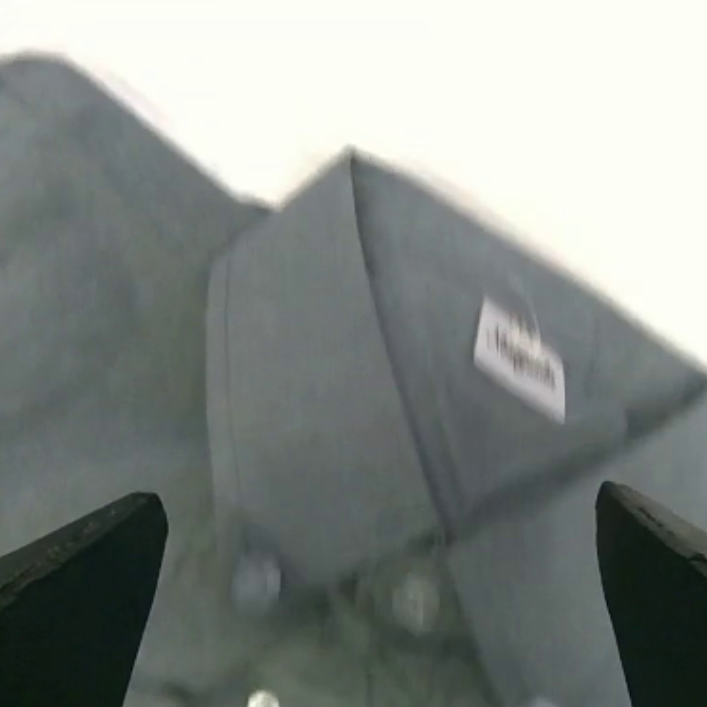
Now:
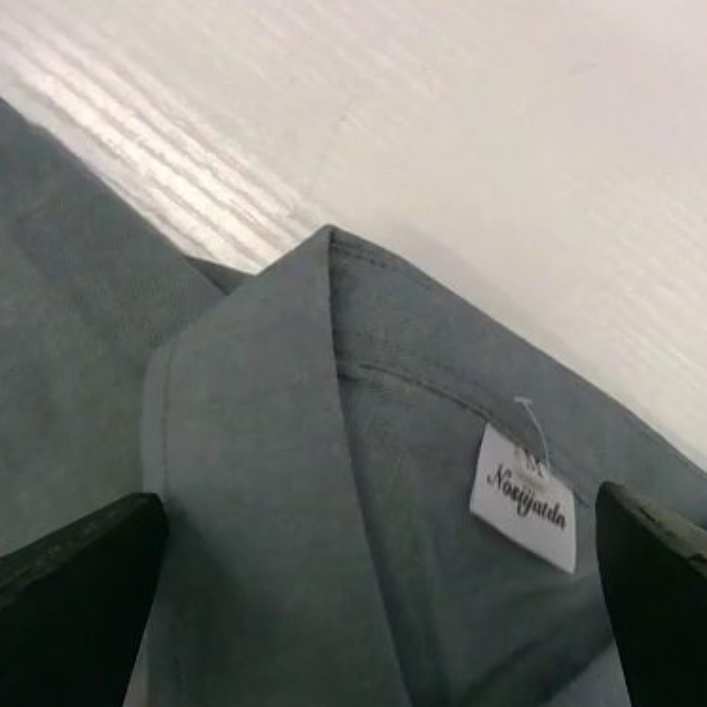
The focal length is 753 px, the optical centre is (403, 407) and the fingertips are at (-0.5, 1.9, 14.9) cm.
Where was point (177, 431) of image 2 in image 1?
[235, 327]
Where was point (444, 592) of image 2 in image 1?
[455, 426]
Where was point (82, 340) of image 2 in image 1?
[159, 256]
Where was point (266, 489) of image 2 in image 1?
[309, 365]
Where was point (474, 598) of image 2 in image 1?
[480, 430]
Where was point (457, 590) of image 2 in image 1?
[466, 424]
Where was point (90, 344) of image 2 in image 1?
[164, 259]
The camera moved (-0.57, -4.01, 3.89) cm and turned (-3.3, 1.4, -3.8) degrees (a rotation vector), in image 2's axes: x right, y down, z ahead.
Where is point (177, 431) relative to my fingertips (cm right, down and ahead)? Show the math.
Same point in image 1: (235, 327)
Lens distortion: small
With the camera's turn undone = (235, 327) rotated by (3.3, -1.4, 3.8) degrees = (221, 270)
Shift in y = 270 - 431 = -161 px
Pixels from centre = 270 - 407 = -137 px
Depth = (focal length * move down - pixels from centre * move ahead) / shift = (753 * (-4.01) - (-137) * 3.89) / (-161) = (-3019.53 - (-532.93)) / (-161) = -2486.6 / (-161) = 15.4 cm
Right of the camera = (x - centre x) * depth / focal length = (177 - 403) * 15.4 / 753 = -4.6 cm
Down from the camera = (y - centre y) * depth / focal length = (431 - 407) * 15.4 / 753 = 0.5 cm
Offset = (right, down, depth) - fingertips = (-4.6, 0.5, 15.4) - (-0.5, 1.9, 14.9) = (-4.1, -1.4, 0.5) cm
Would the fingertips close on that exact spot? maybe
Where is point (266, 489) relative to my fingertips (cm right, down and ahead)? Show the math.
Same point in image 1: (309, 365)
Lens distortion: small
With the camera's turn undone = (309, 365) rotated by (3.3, -1.4, 3.8) degrees = (294, 314)
Shift in y = 314 - 489 = -175 px
Pixels from centre = 314 - 407 = -93 px
Depth = (focal length * move down - pixels from centre * move ahead) / shift = (753 * (-4.01) - (-93) * 3.89) / (-175) = (-3019.53 - (-361.77)) / (-175) = -2657.76 / (-175) = 15.2 cm
Right of the camera = (x - centre x) * depth / focal length = (266 - 403) * 15.2 / 753 = -2.8 cm
Down from the camera = (y - centre y) * depth / focal length = (489 - 407) * 15.2 / 753 = 1.7 cm
Offset = (right, down, depth) - fingertips = (-2.8, 1.7, 15.2) - (-0.5, 1.9, 14.9) = (-2.3, -0.2, 0.3) cm
Would the fingertips close on that exact spot? maybe
